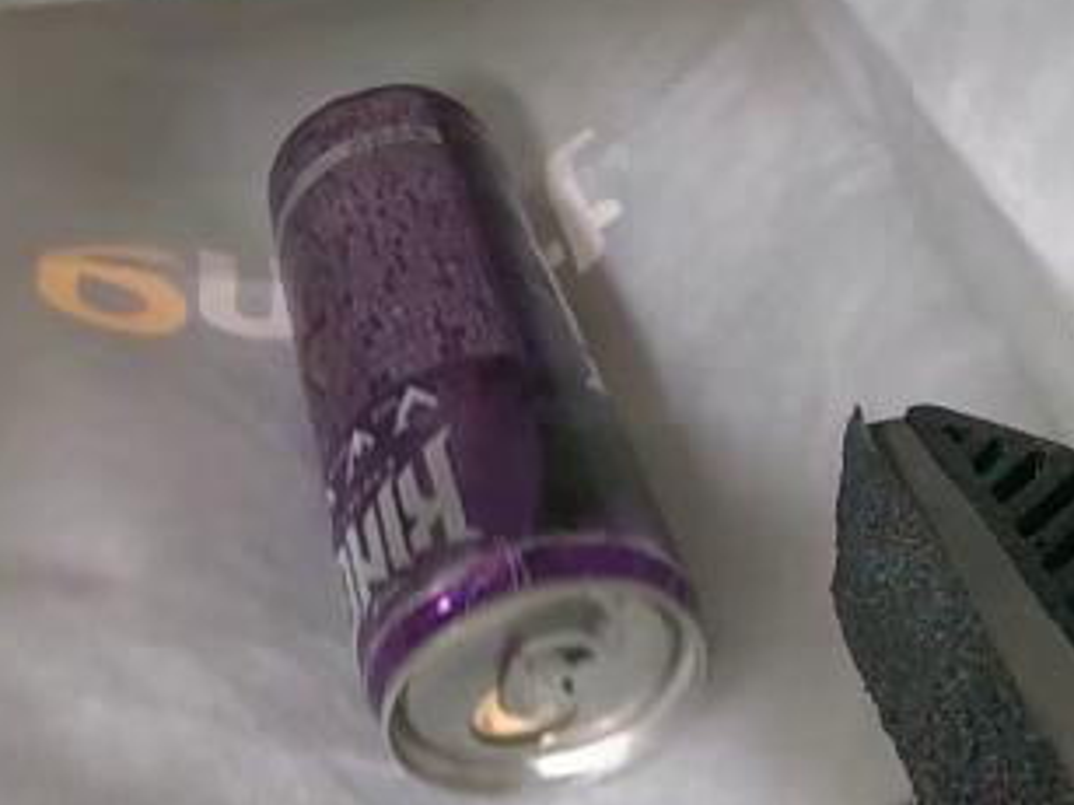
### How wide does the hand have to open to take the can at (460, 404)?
52 mm

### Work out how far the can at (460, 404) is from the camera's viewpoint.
226 mm

